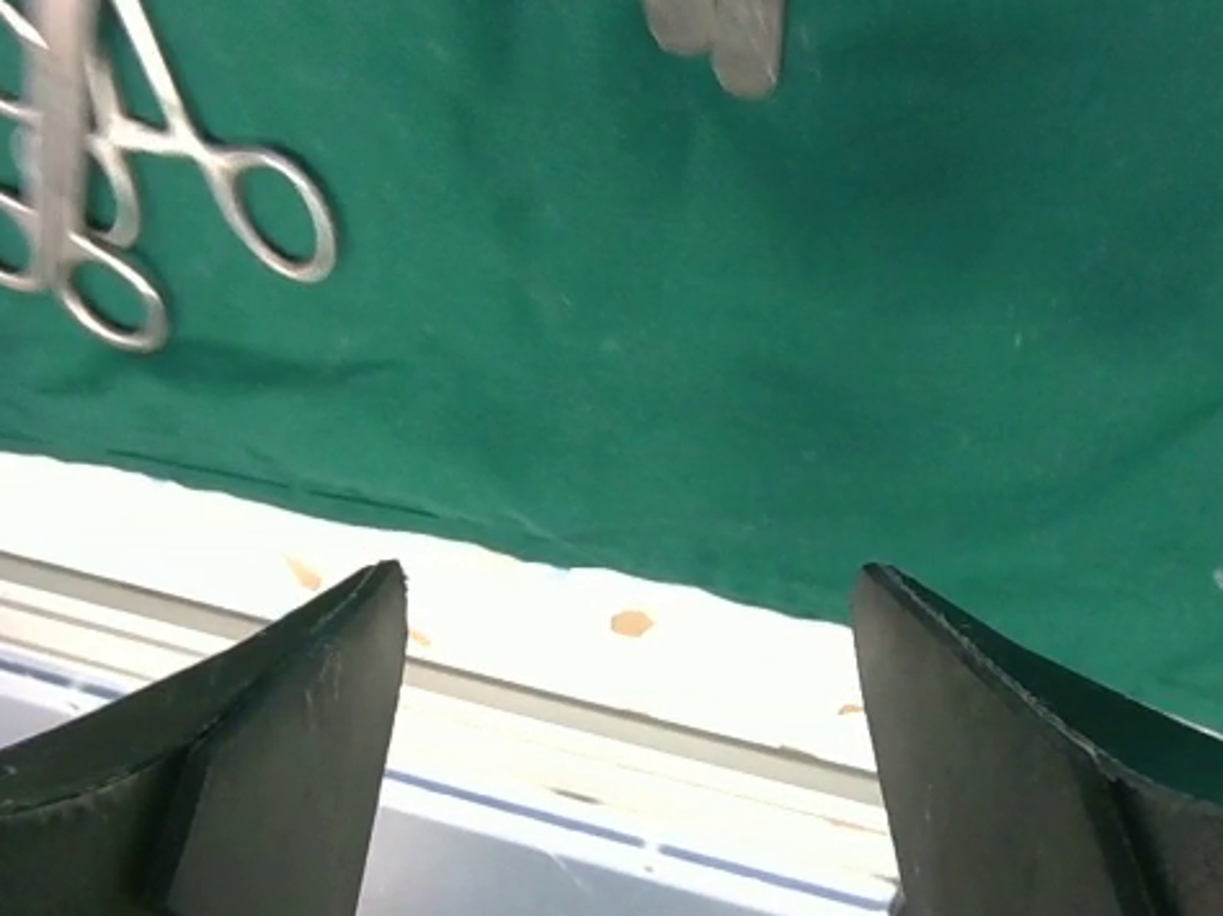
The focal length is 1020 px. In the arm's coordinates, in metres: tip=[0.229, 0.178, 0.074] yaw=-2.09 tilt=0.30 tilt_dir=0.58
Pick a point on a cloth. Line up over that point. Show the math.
Cloth: at (1043, 308)
Where the gripper would land: (719, 339)
Offset right in the image ≈ 0.056 m
Offset up in the image ≈ 0.017 m
Image right, in the arm's axes = (cos(yaw), sin(yaw)) = (cos(-2.09), sin(-2.09)) = (-0.496, -0.868)
Image up, in the arm's axes = (-sin(yaw), cos(yaw)) = (0.868, -0.496)
Move = offset right × image right + offset up × image up = 0.056 × (-0.496, -0.868) + 0.017 × (0.868, -0.496) = (-0.013, -0.057) m
Goal = tip + move = (0.229, 0.178) + (-0.013, -0.057) = (0.216, 0.121) m
Length of the move = √((-0.013)² + (-0.057)²) = 0.058 m
Lined up already (within 0.02 m)? 0.058 ≥ 0.02, so no
